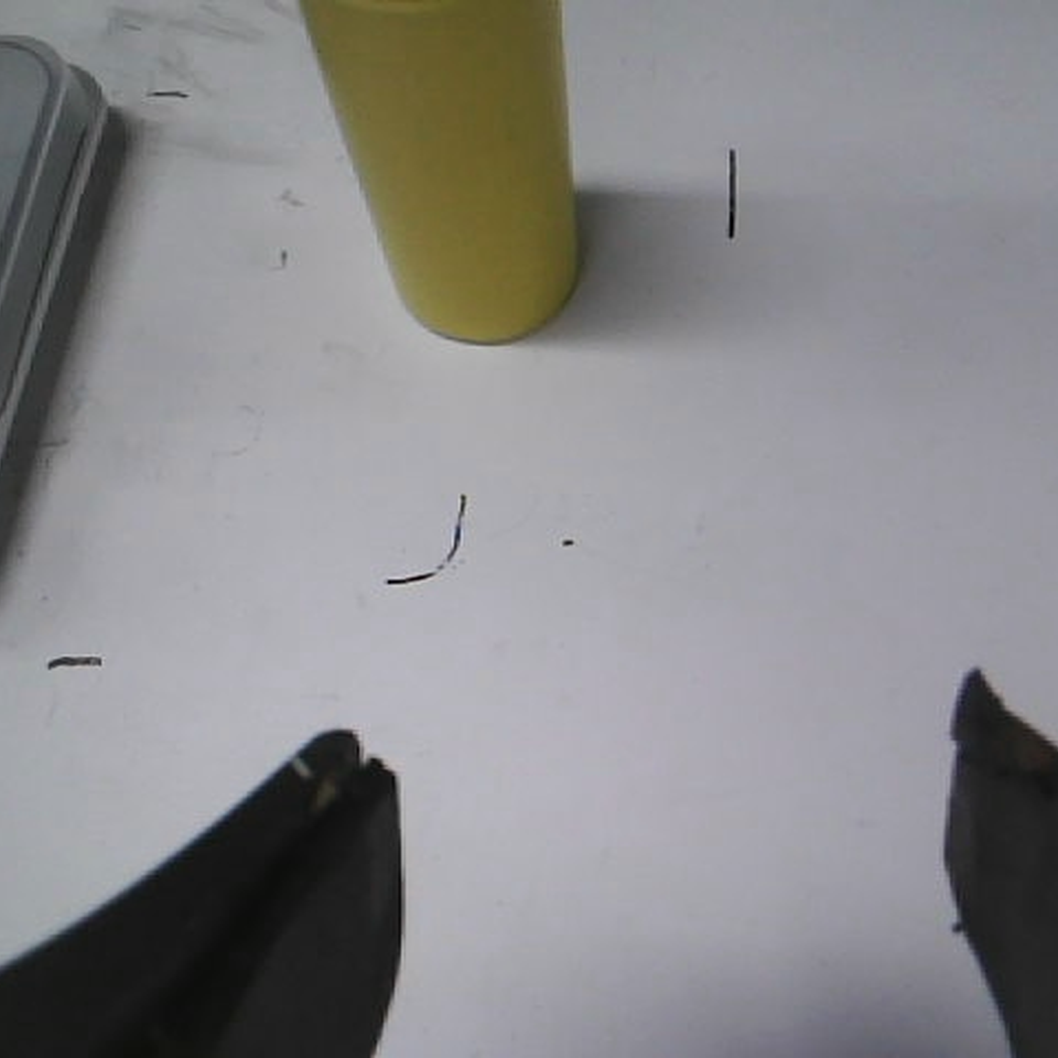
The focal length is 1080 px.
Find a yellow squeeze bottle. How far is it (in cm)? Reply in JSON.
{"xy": [444, 87], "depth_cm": 26.0}
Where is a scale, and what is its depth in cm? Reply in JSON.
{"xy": [27, 111], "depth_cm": 35.2}
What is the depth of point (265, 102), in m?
0.404
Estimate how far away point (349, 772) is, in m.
0.101
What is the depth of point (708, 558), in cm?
33.9
